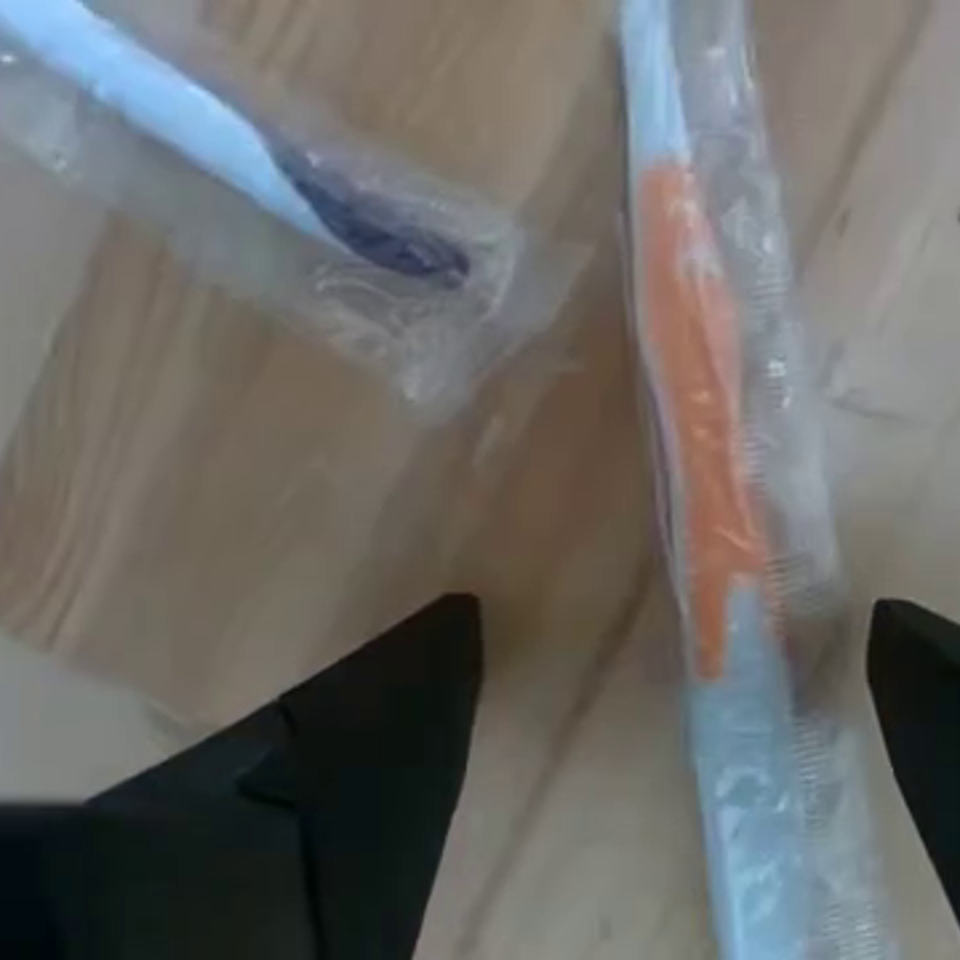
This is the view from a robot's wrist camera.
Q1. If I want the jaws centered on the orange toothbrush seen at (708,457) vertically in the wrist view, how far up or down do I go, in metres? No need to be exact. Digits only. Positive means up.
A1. +0.02

